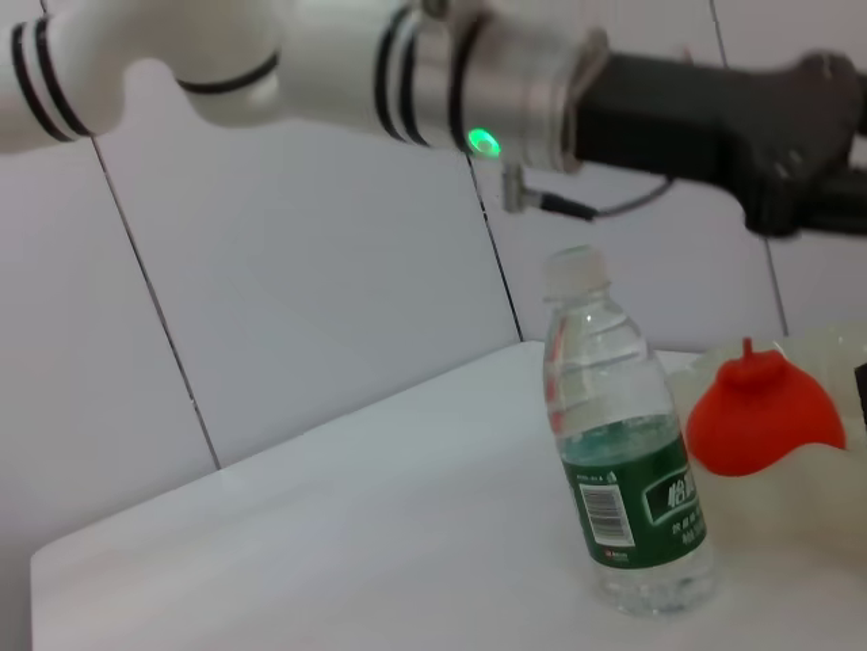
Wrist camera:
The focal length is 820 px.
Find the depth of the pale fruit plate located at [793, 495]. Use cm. Close to 40.3 centimeters.
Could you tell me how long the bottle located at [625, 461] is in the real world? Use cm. 18.0 centimeters end to end.
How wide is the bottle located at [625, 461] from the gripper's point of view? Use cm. I'd say 5.8 centimeters.
